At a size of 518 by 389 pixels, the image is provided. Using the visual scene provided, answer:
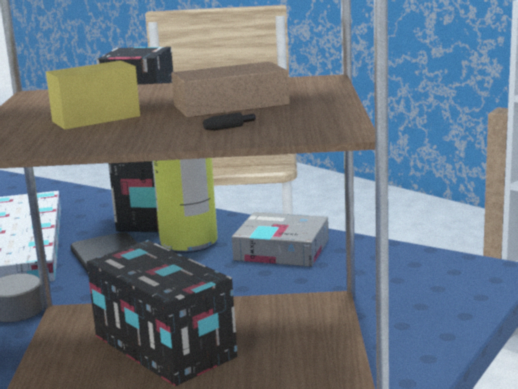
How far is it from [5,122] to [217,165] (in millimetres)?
1757

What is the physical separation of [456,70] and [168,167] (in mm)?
2467

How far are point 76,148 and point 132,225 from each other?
1.500ft

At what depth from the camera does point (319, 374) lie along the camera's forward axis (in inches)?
28.10

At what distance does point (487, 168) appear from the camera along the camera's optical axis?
2736 mm

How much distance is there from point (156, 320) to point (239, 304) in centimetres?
15.4

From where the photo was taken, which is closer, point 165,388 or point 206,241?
point 165,388

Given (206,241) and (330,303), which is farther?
(206,241)

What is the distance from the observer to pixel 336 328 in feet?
2.580

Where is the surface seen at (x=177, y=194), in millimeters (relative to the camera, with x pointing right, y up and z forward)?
(-89, 0, 956)

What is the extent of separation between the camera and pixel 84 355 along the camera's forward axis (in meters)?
0.764

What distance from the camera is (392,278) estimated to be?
0.893 m

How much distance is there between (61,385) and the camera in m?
0.719

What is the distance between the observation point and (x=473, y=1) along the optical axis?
310.3 cm

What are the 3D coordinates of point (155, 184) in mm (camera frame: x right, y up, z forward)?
(-114, 11, 972)

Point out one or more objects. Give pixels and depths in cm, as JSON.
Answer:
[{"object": "box", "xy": [230, 88], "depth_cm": 66.8}, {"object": "can", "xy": [185, 204], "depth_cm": 96.0}]

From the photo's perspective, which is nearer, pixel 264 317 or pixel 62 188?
pixel 264 317

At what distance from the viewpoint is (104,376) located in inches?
28.68
